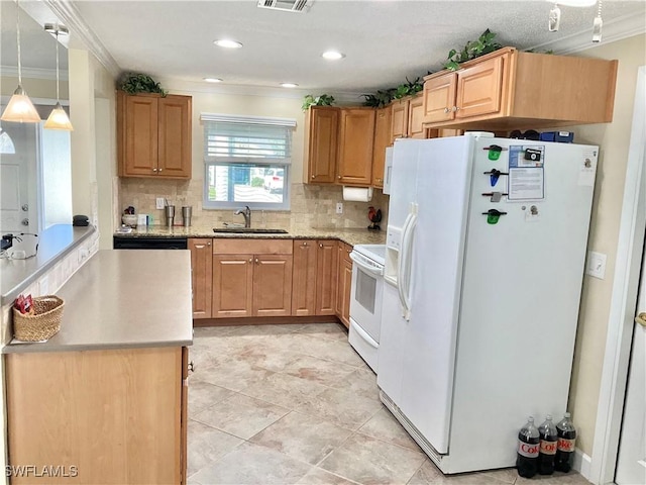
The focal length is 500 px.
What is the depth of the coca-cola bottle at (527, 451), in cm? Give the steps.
Edges: (530, 416), (526, 478)
True span ≈ 31.9 cm
Span in the image = sqrt((530 - 526)^2 + (478 - 416)^2) = 62 px
Distance from the camera = focal length * true span / span in the image = 500 * 31.9 / 62 = 257.3 cm
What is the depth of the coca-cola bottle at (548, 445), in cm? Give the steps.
Edges: (548, 415), (547, 475)
True span ≈ 30.9 cm
Span in the image = sqrt((548 - 547)^2 + (475 - 415)^2) = 60 px
Distance from the camera = focal length * true span / span in the image = 500 * 30.9 / 60 = 257.5 cm
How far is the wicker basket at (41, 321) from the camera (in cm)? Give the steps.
Edges: (12, 318), (61, 318)
True span ≈ 17.1 cm
Span in the image = 61 - 12 = 49 px
Distance from the camera = focal length * true span / span in the image = 500 * 17.1 / 49 = 174.5 cm
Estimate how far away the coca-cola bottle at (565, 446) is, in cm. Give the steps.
Edges: (566, 412), (565, 473)
True span ≈ 32.1 cm
Span in the image = sqrt((566 - 565)^2 + (473 - 412)^2) = 61 px
Distance from the camera = focal length * true span / span in the image = 500 * 32.1 / 61 = 263.1 cm
